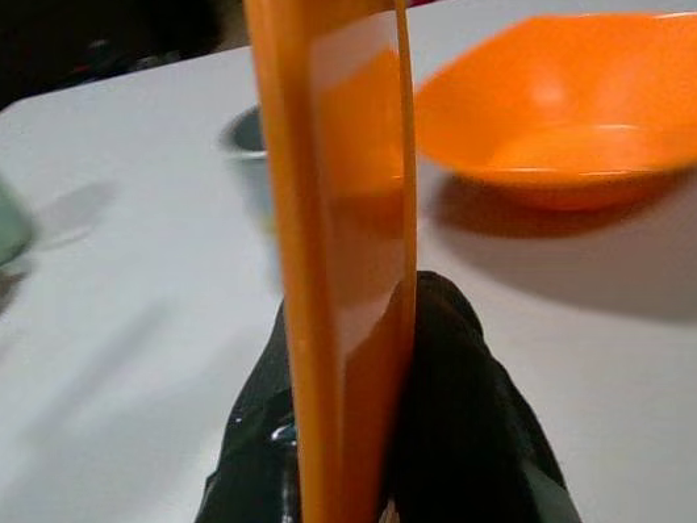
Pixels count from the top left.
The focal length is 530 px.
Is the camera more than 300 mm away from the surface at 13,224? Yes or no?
yes
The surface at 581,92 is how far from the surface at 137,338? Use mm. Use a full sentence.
The actual distance between the surface at 137,338 and the surface at 581,92 is close to 319 mm.
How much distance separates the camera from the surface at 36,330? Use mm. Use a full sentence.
The surface at 36,330 lies at roughly 351 mm from the camera.
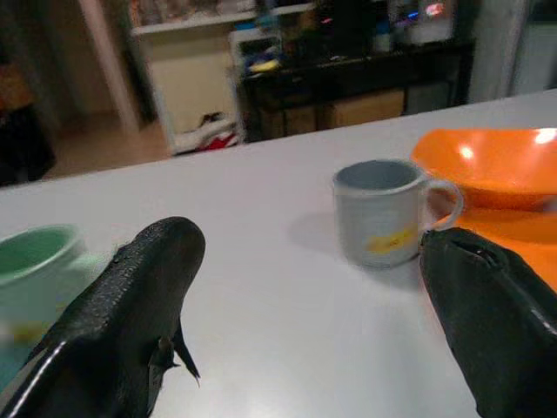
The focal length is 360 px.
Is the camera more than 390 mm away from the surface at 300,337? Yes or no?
no
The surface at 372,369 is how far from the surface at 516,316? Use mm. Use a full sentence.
The actual distance between the surface at 516,316 and the surface at 372,369 is close to 203 mm.
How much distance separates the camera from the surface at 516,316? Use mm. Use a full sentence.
The surface at 516,316 lies at roughly 65 mm from the camera.
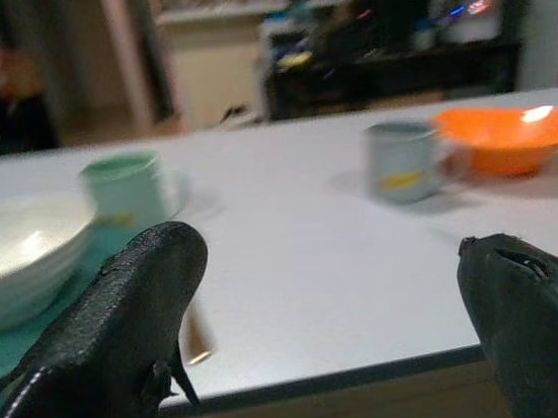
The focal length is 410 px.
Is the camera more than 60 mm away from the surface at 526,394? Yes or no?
yes
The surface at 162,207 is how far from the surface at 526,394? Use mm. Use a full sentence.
The actual distance between the surface at 526,394 and the surface at 162,207 is close to 434 mm.
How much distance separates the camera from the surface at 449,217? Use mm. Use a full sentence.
The surface at 449,217 lies at roughly 422 mm from the camera.
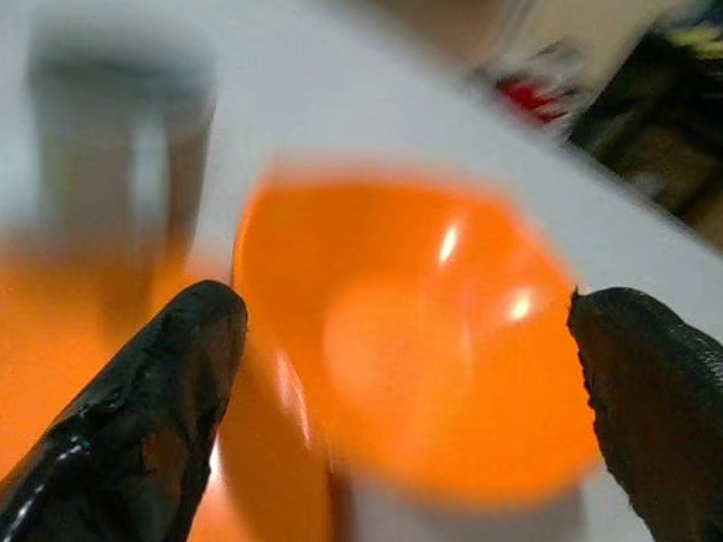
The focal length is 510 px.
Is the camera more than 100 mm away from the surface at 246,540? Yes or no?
yes
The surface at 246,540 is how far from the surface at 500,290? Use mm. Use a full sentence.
The actual distance between the surface at 500,290 and the surface at 246,540 is close to 187 mm.
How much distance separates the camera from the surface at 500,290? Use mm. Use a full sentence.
The surface at 500,290 lies at roughly 297 mm from the camera.
